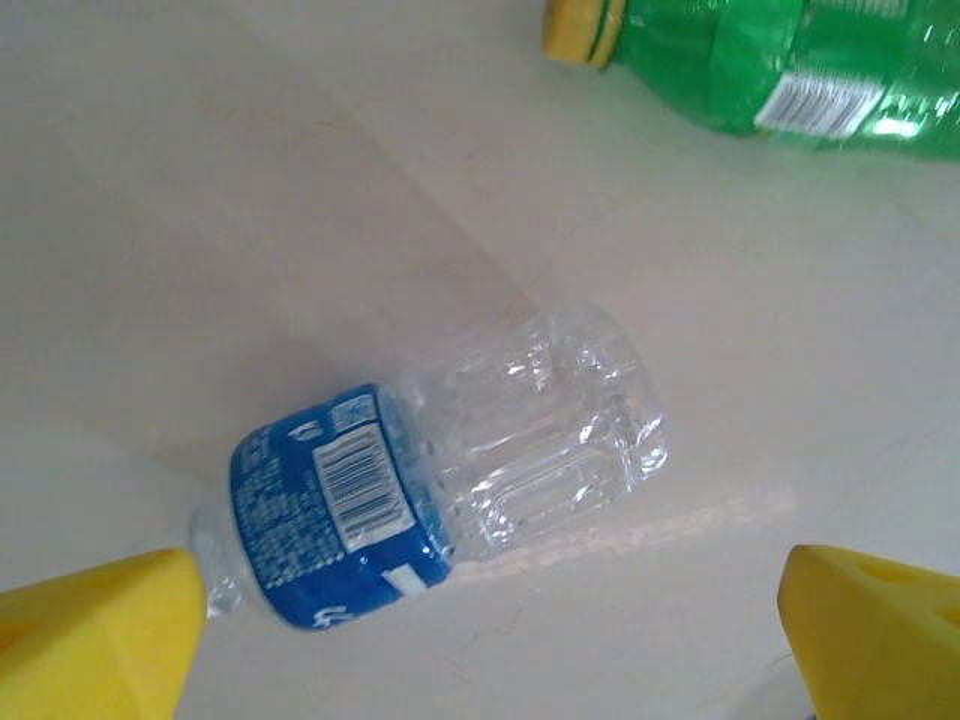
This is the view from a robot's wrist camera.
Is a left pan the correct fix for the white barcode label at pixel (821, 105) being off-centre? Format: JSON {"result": "no"}
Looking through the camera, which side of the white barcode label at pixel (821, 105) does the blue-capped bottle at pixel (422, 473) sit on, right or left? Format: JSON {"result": "left"}
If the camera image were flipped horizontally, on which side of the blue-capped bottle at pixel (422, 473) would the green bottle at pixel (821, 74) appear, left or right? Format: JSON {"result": "left"}
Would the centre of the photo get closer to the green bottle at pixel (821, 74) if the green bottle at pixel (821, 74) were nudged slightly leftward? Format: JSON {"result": "yes"}
